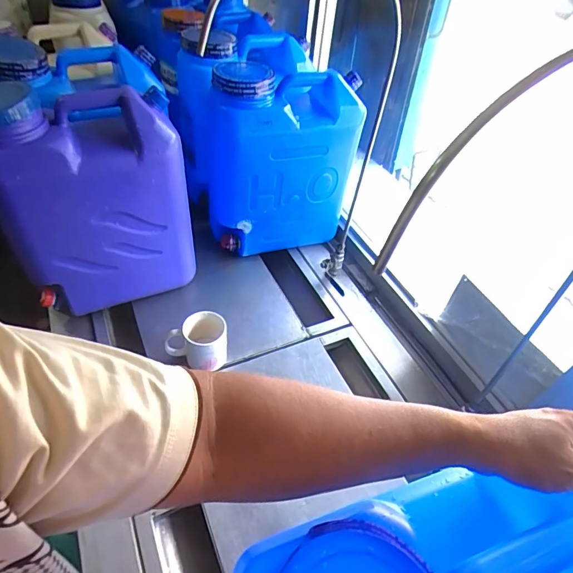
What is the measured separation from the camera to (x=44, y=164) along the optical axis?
2.179ft

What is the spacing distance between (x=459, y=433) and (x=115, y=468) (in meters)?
0.251

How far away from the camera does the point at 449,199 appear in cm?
191.2

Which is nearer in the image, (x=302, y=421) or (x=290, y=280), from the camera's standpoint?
(x=302, y=421)

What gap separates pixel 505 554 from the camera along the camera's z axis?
288mm

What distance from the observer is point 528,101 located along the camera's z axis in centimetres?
146.1

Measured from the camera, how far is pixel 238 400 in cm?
30.1

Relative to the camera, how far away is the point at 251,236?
3.314ft

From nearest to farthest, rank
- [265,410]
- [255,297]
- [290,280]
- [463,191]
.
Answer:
[265,410]
[255,297]
[290,280]
[463,191]

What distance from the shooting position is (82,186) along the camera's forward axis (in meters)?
0.708

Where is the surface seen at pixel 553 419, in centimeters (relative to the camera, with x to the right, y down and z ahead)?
(21.4, 10.7, 33.4)

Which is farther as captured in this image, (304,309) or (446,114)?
(446,114)

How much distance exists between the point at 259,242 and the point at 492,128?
3.653 feet

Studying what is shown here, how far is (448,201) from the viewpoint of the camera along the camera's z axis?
191.9 cm

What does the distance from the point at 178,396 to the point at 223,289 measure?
745mm

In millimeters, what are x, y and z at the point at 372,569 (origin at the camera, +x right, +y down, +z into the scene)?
(57, 186, 275)

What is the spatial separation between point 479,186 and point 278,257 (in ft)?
3.807

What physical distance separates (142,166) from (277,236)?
36.8cm

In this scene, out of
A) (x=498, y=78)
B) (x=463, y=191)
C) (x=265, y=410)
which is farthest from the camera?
(x=463, y=191)

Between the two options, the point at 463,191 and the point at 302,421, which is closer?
the point at 302,421

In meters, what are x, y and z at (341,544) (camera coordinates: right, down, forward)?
(0.037, 0.175, 0.282)

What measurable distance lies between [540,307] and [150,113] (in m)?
1.662

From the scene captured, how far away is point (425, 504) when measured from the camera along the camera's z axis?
0.378 meters
